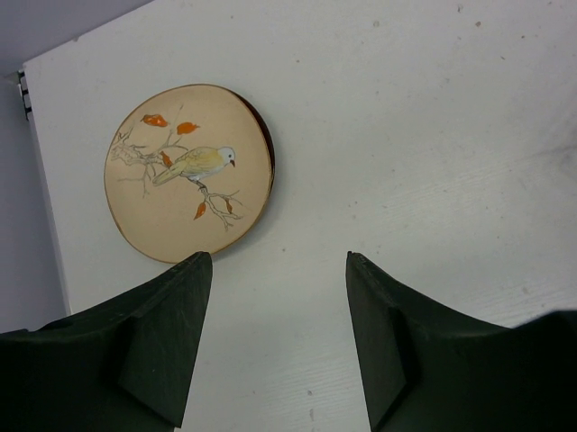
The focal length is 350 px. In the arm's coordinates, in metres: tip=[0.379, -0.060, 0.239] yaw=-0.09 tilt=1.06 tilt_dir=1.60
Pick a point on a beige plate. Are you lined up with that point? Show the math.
Beige plate: at (189, 168)
Spot straight below the gripper: (332, 269)
Gap right in the image ≈ -0.156 m
Gap up in the image ≈ 0.115 m
Image right, in the arm's axes = (cos(yaw), sin(yaw)) = (cos(-0.09), sin(-0.09)) = (0.996, -0.090)
Image up, in the arm's axes = (-sin(yaw), cos(yaw)) = (0.090, 0.996)
Move = gap right × image right + gap up × image up = -0.156 × (0.996, -0.090) + 0.115 × (0.090, 0.996) = (-0.145, 0.129) m
New position = tip + move = (0.379, -0.060) + (-0.145, 0.129) = (0.234, 0.069) m
Length of the move = √((-0.145)² + 0.129²) = 0.194 m
Lined up (within 0.02 m)? 0.194 ≥ 0.02, so no
